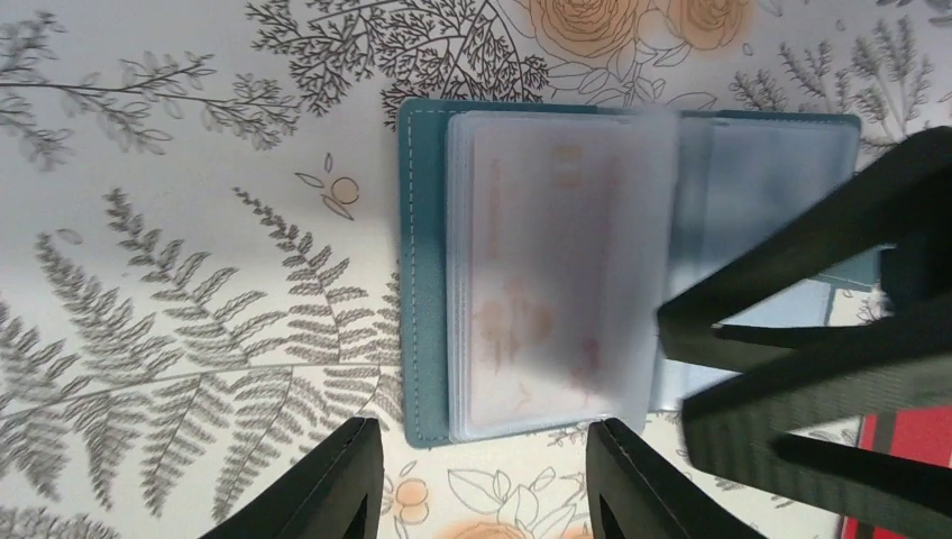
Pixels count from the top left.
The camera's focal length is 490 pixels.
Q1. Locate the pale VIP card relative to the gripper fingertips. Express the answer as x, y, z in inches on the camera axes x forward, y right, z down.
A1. [1.7, 0.7, -2.3]

